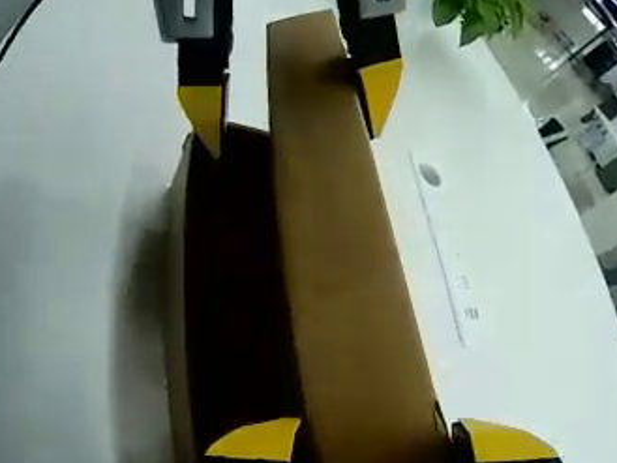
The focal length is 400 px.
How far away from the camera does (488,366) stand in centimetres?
41.6

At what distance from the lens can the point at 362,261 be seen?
127 millimetres

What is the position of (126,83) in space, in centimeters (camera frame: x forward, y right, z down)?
(36.8, -19.7, -15.6)

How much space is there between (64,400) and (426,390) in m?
0.241

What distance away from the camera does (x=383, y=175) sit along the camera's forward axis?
1.620ft

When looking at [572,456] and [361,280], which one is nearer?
[361,280]

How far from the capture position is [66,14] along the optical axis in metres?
0.369

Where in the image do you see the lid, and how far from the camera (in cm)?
(361, 332), 11.5 cm

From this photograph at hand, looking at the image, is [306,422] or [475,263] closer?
[306,422]

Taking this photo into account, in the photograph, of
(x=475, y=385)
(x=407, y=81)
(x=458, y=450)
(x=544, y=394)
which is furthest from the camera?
(x=407, y=81)

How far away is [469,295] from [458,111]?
42.8 centimetres

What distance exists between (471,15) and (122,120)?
679 mm

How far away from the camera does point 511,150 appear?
781mm

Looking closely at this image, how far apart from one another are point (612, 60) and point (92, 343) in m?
7.115

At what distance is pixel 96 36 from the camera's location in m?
0.376

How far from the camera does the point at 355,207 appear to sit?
0.138 m

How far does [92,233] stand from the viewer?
283 mm

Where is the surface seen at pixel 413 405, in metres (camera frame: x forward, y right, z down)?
(0.102, 0.029, 0.050)
